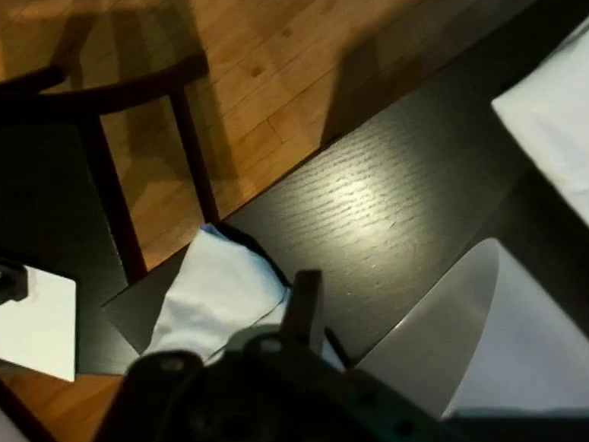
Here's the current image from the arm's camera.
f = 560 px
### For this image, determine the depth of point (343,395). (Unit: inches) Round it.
around 4 inches

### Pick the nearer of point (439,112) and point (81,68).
point (439,112)

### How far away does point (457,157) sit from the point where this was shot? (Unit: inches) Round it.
around 16 inches

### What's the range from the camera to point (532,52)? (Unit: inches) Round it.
around 14 inches

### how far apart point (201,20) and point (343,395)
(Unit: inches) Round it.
around 52 inches

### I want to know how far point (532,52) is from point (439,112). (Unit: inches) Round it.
around 3 inches

